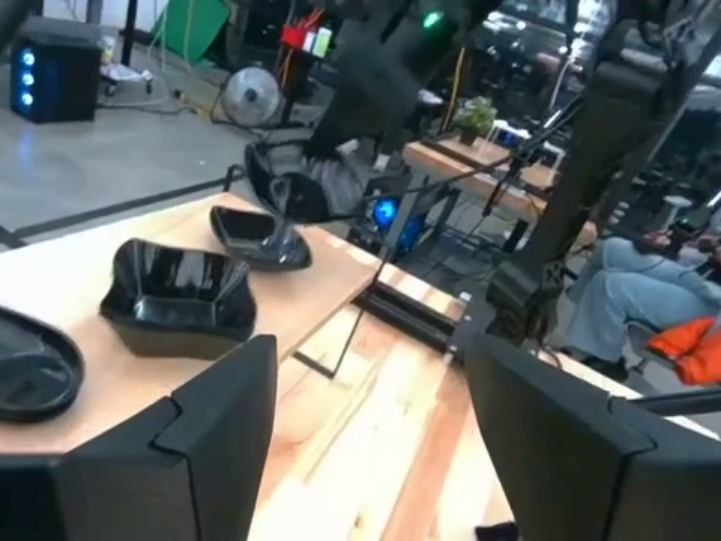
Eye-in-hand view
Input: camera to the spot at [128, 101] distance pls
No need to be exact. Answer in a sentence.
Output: Judging by eye, the spot at [128, 101] is 3.7 m from the camera.
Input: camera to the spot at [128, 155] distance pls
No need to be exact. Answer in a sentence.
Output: Judging by eye, the spot at [128, 155] is 2.9 m from the camera.
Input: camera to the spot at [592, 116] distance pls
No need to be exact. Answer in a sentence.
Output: Judging by eye, the spot at [592, 116] is 0.5 m from the camera.
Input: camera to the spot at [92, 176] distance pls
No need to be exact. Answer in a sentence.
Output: Judging by eye, the spot at [92, 176] is 2.6 m from the camera.
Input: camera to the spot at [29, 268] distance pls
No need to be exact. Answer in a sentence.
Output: Judging by eye, the spot at [29, 268] is 0.3 m from the camera.
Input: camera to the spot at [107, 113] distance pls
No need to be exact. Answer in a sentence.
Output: Judging by eye, the spot at [107, 113] is 3.5 m from the camera.
